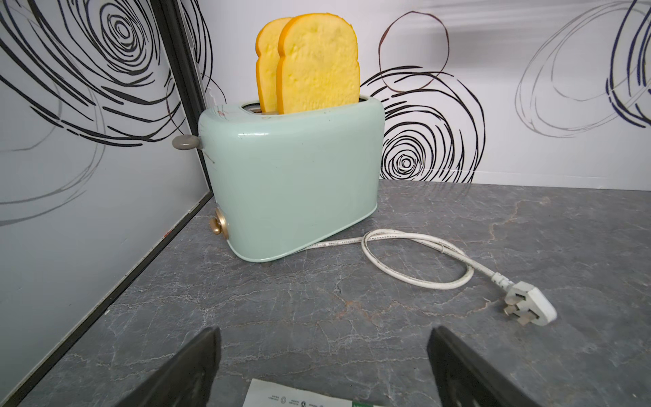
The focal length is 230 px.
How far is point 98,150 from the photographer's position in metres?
0.300

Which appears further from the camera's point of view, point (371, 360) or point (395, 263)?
point (395, 263)

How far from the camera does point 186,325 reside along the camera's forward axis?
231mm

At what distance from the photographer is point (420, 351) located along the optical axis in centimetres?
20.9

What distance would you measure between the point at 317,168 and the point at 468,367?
208mm

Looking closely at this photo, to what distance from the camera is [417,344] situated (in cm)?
21.3

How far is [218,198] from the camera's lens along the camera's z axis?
0.250 m

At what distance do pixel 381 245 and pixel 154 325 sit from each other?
275mm

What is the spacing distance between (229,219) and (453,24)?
0.457 metres

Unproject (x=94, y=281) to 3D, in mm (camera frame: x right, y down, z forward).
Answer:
(-298, 92, 295)

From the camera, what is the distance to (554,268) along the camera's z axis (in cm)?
28.3

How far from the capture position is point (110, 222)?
31.6cm

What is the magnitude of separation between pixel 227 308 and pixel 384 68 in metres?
0.445

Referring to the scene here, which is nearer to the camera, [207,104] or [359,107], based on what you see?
[359,107]

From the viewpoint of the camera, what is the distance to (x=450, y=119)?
17.80 inches

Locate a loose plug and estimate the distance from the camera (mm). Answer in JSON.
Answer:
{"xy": [528, 305], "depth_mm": 219}

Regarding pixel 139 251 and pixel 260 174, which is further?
pixel 139 251

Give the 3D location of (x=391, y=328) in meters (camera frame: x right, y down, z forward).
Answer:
(0.068, 0.114, 0.226)
